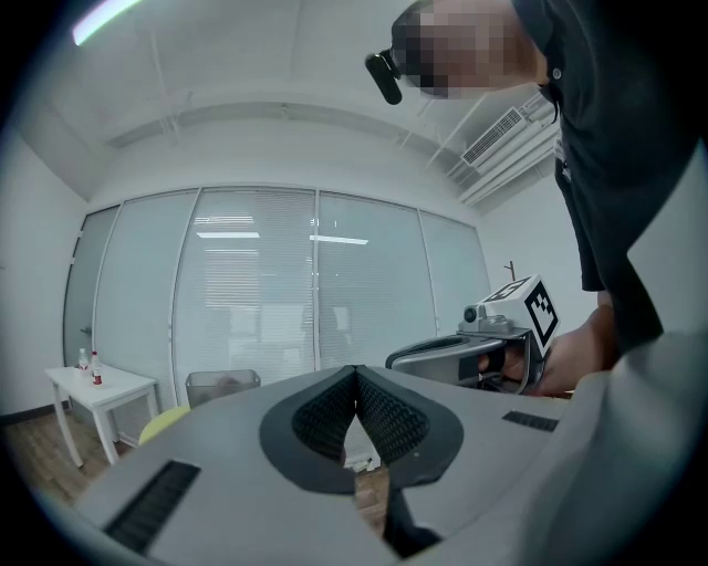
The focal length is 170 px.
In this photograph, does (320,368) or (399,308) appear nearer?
(320,368)

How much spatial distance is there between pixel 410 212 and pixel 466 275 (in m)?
0.979

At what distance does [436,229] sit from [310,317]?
1647 millimetres

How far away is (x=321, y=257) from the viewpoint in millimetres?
1287

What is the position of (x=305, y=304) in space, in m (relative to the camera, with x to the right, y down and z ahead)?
(-0.361, 0.156, 1.173)

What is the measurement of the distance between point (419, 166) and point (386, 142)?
587 millimetres

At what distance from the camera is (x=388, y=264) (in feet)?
4.778

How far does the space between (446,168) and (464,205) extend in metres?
0.736

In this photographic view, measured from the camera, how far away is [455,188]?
217.7cm

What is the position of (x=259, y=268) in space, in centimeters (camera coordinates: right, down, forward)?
(-71.0, -11.1, 112.9)

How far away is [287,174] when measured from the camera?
1.359m

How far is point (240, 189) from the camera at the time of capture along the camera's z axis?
120.1 cm

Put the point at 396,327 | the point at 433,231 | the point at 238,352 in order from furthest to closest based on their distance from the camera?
the point at 433,231, the point at 396,327, the point at 238,352

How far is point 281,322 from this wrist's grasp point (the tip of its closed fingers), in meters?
1.140

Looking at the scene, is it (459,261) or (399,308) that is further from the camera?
(459,261)

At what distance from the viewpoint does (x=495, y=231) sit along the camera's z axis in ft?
6.370

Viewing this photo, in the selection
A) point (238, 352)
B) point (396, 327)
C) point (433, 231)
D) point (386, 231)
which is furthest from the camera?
point (433, 231)

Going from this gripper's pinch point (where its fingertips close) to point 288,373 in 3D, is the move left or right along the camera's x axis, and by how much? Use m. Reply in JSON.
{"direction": "left", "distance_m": 0.476}

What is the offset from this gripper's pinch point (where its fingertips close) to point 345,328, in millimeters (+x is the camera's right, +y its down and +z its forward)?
(-83, 288, 1106)

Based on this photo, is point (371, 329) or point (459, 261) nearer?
point (371, 329)

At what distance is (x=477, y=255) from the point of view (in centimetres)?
193.4

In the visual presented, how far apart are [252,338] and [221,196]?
1.253 meters

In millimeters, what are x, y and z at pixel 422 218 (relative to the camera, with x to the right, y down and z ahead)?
(743, -730, 1737)

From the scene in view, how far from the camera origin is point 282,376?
1011mm

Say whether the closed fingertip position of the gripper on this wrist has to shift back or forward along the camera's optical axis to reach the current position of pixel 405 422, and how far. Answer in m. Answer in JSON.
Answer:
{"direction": "back", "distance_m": 0.052}

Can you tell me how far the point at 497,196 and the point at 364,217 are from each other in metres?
2.202

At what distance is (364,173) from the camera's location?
164.4 cm
